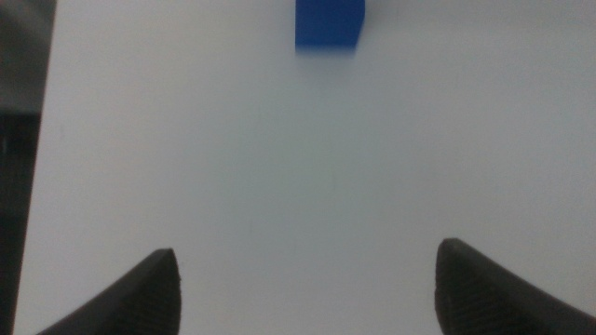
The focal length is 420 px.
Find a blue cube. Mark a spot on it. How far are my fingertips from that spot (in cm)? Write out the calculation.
Where the fingertips would meet: at (315, 271), depth ≈ 11.9 cm
Blue cube: at (328, 23), depth ≈ 30.8 cm
Forward = object depth − fingertip depth = 30.8 − 11.9 = 18.9 cm
Right of the fingertips ≈ 1.5 cm
Down from the fingertips ≈ -13.5 cm
Straight-line distance = √(forward² + right² + down²) = √(18.9² + 1.5² + (-13.5)²) = 23.3 cm
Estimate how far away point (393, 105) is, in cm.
34.5
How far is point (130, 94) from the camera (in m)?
0.35
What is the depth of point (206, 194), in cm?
32.9
